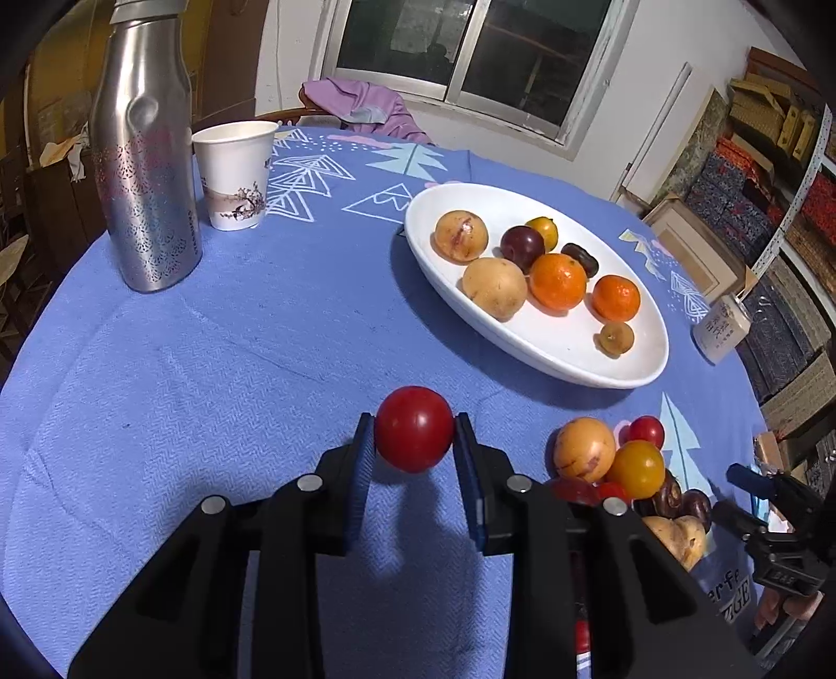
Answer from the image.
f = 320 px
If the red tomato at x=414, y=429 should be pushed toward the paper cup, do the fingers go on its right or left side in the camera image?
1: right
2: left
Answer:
1
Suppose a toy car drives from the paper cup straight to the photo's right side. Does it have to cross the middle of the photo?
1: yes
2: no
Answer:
1
